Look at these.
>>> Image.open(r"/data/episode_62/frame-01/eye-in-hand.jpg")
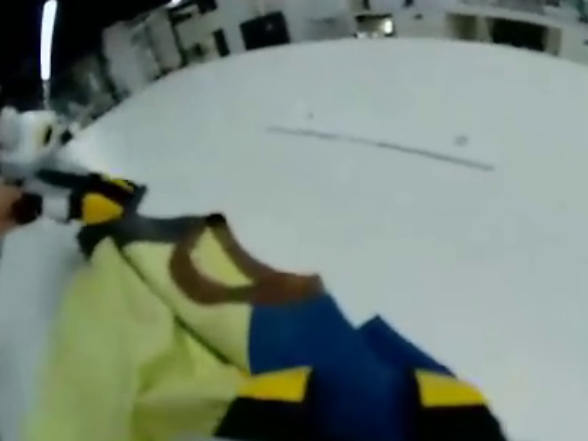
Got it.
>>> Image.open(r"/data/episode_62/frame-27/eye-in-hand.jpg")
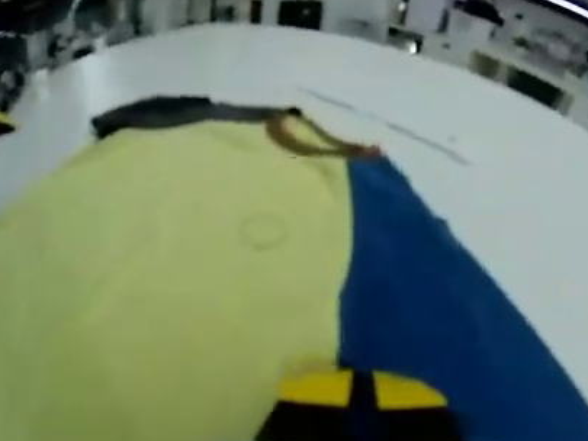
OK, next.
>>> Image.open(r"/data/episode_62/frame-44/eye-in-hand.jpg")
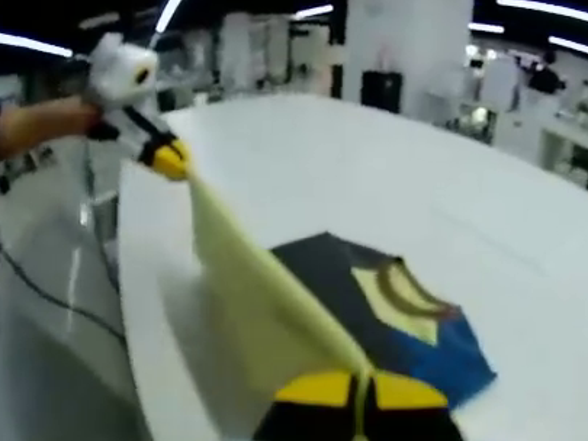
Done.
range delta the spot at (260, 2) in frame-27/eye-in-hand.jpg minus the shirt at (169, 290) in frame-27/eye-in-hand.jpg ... 268.0 centimeters
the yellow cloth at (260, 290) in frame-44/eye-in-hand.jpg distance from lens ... 18.6 centimeters
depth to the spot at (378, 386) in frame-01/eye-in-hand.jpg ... 10.6 centimeters
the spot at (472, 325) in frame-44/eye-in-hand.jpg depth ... 30.9 centimeters
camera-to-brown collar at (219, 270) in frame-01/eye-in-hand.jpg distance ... 20.8 centimeters
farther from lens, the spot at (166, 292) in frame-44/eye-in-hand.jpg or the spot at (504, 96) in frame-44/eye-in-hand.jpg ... the spot at (504, 96) in frame-44/eye-in-hand.jpg
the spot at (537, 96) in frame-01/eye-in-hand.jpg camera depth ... 31.3 centimeters
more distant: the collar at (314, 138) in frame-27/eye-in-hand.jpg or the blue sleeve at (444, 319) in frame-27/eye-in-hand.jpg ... the collar
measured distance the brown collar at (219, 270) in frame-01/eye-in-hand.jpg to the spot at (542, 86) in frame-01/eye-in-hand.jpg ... 53.1 centimeters
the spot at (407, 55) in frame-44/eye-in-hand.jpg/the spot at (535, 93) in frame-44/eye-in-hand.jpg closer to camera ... the spot at (535, 93) in frame-44/eye-in-hand.jpg
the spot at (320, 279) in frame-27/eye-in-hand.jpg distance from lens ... 17.2 centimeters
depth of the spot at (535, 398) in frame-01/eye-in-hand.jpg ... 9.3 centimeters
